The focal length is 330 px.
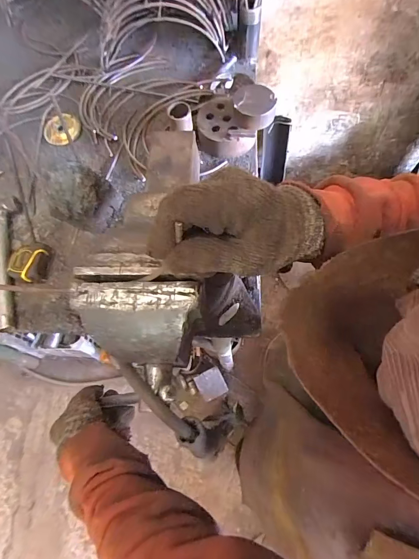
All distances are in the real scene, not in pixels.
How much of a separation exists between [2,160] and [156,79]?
1.117ft

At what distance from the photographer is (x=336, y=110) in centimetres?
117.2

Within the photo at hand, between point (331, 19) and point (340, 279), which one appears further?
point (331, 19)

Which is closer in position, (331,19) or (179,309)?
(179,309)

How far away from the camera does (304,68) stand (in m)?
1.038

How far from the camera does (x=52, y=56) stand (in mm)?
707

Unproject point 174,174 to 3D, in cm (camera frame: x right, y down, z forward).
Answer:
(-4.8, -14.2, 45.0)

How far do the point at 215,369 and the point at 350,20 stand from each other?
1140mm

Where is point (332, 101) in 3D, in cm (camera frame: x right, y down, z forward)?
(42.3, -61.3, 113.9)

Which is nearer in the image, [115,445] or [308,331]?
[308,331]

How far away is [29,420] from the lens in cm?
120.7

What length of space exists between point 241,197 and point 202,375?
1.051 metres

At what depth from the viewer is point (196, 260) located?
0.812 feet

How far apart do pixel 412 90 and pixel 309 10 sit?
0.453 metres

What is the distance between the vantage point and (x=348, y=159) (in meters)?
1.369

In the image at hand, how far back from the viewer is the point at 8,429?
46.97 inches

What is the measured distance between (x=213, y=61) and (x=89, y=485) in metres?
0.765

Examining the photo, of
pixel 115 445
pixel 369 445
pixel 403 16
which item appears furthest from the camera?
pixel 403 16

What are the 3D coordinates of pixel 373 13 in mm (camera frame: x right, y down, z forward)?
(441, -713, 890)

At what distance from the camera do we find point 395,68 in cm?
102.4

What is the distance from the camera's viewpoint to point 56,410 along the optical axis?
122.4cm

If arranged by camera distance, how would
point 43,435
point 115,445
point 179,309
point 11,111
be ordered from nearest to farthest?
point 179,309 < point 115,445 < point 11,111 < point 43,435

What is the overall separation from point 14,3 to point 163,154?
21.59 inches
